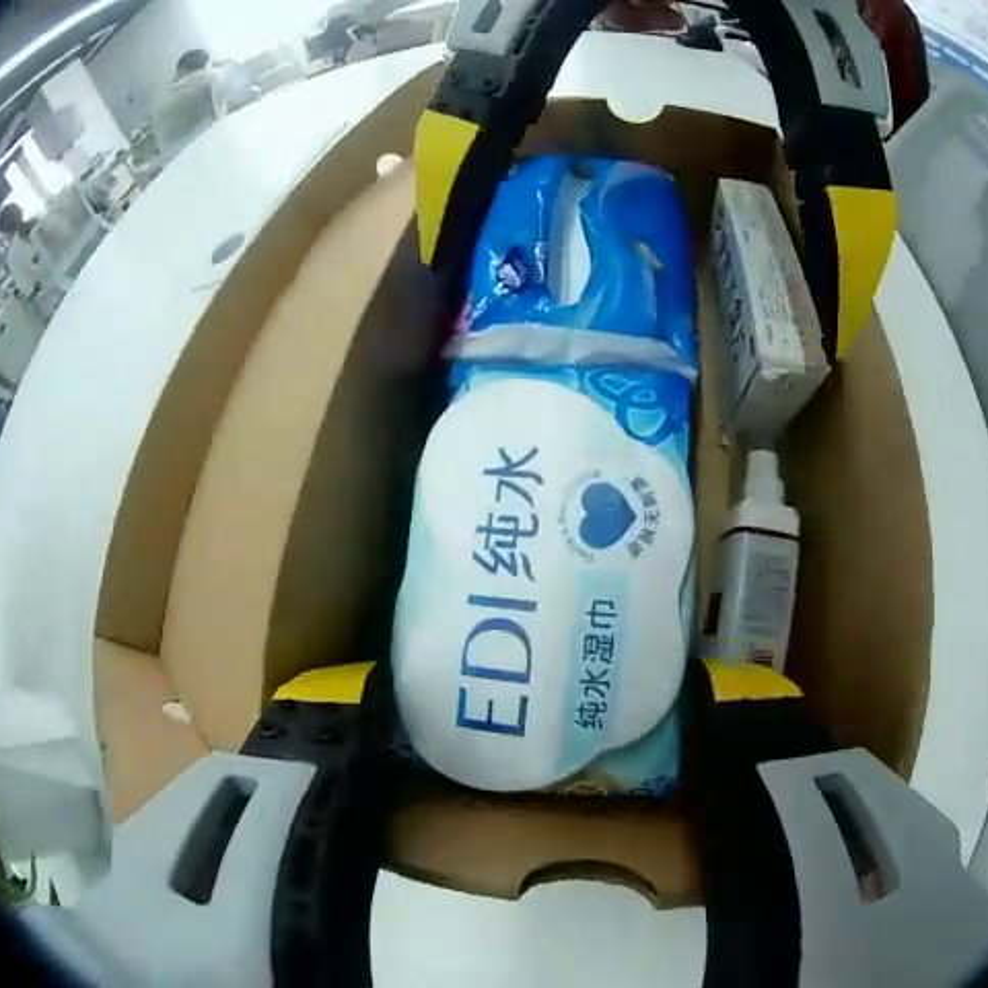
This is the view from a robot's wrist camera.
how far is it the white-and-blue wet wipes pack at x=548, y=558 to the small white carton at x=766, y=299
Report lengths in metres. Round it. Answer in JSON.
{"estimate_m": 0.12}
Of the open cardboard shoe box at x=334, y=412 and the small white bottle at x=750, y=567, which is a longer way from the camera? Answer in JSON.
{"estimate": "small white bottle"}
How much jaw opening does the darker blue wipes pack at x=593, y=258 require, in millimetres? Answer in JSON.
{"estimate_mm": 74}
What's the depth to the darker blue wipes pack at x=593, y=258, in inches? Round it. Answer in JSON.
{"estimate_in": 6}
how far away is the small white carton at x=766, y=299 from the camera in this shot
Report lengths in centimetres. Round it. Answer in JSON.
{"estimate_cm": 13}
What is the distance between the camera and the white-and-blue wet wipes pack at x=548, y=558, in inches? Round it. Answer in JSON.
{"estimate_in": 4}
